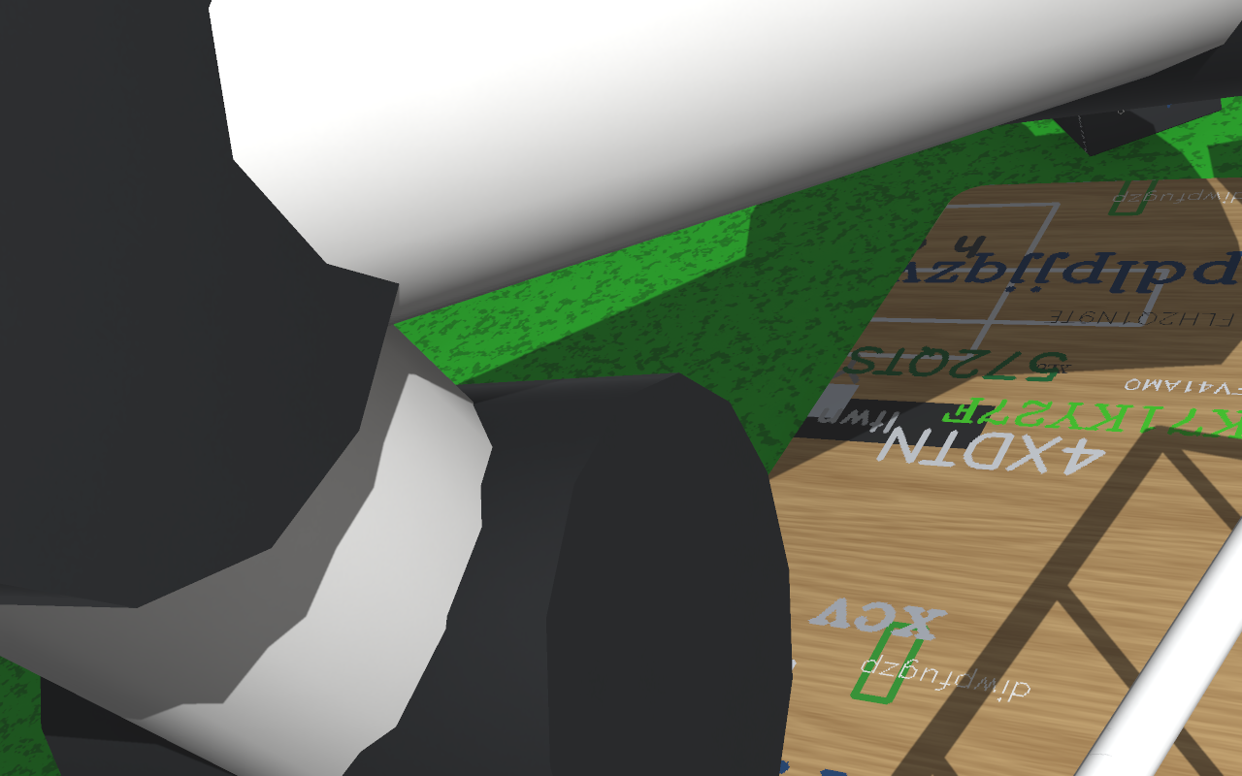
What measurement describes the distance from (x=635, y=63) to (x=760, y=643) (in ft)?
0.477

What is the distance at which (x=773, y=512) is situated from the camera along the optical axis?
13.31 inches

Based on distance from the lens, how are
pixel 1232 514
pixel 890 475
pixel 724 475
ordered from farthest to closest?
pixel 890 475 > pixel 1232 514 > pixel 724 475

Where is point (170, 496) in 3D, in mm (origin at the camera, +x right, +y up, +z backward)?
(-51, -12, -183)

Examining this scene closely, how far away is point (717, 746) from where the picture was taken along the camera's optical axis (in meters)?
0.309

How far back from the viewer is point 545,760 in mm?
254

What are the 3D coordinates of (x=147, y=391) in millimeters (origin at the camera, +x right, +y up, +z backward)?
(-53, 0, -181)

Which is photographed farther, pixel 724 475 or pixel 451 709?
pixel 724 475

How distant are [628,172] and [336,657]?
88 mm

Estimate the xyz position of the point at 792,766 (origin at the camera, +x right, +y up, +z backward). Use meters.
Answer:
(0.051, -0.112, -0.479)

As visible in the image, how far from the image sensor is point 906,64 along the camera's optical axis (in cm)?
25.6

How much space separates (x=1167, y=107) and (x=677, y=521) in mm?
502

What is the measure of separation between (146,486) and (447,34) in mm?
70

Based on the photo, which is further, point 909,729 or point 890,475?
point 890,475

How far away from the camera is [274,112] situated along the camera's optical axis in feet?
0.647

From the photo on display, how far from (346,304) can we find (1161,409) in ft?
1.354

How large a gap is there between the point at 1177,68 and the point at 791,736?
24.3cm

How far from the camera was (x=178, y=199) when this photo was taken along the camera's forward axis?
186 millimetres

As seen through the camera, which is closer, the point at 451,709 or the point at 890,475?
the point at 451,709

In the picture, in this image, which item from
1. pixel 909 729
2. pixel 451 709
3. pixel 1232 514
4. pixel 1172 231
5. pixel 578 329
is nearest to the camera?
pixel 451 709

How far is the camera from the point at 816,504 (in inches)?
22.76

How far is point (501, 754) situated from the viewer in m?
0.258

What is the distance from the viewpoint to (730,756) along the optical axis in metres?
0.314
